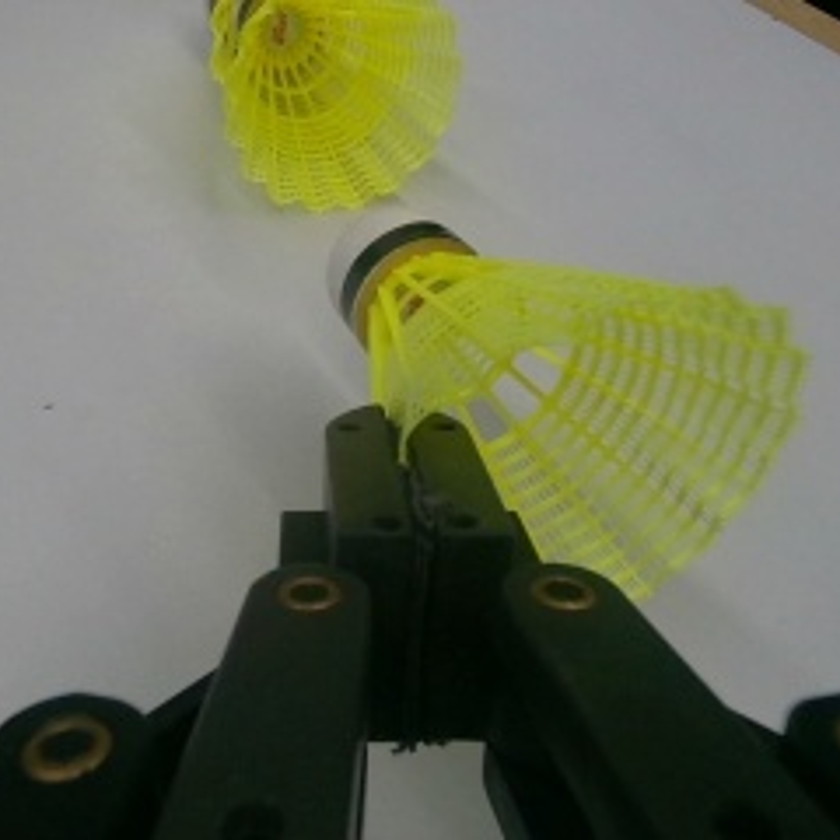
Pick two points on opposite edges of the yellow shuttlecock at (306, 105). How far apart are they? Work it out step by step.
Real span: about 6.3 cm
Endpoints: (225, 105), (453, 105)
Apparent span = 453 - 225 = 228 px
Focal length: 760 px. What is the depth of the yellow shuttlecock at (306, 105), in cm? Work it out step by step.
Distance from the camera = focal length * real span / apparent span = 760 * 6.3 / 228 = 21.0 cm
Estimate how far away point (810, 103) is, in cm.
29.9
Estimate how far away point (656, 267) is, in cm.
22.4
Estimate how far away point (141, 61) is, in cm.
25.4
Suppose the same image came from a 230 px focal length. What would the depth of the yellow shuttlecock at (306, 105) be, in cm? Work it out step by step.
Distance from the camera = focal length * real span / apparent span = 230 * 6.3 / 228 = 6.4 cm
